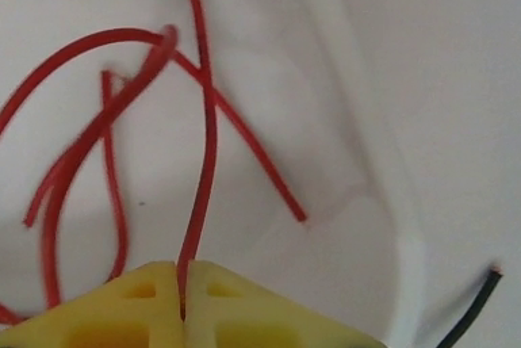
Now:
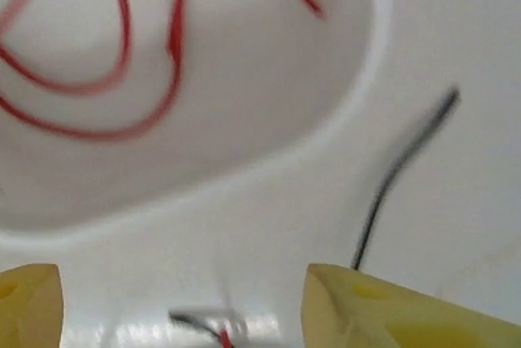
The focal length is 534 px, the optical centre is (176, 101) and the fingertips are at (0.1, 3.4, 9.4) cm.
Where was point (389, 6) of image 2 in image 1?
[421, 256]
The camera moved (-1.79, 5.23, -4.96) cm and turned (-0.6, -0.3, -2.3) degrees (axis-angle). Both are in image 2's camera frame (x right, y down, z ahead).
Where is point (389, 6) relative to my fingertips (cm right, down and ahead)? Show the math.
In image 1: (421, 256)
Lens distortion: small
Corrected for the turn = (421, 256) rotated by (0.6, 0.3, 2.3) degrees = (417, 260)
Disparity in y = 260 - 6 = 254 px
Pixels from centre = 260 - 101 = 159 px
Depth = (focal length * move down - pixels from centre * move ahead) / disparity = (534 * 5.23 - 159 * (-4.96)) / 254 = (2792.82 - (-788.64)) / 254 = 3581.46 / 254 = 14.1 cm
Right of the camera = (x - centre x) * depth / focal length = (389 - 176) * 14.1 / 534 = 5.6 cm
Down from the camera = (y - centre y) * depth / focal length = (6 - 101) * 14.1 / 534 = -2.5 cm
Offset = (right, down, depth) - fingertips = (5.6, -2.5, 14.1) - (0.1, 3.4, 9.4) = (5.5, -5.9, 4.7) cm
If I closed now, would that point be between the fingertips? no
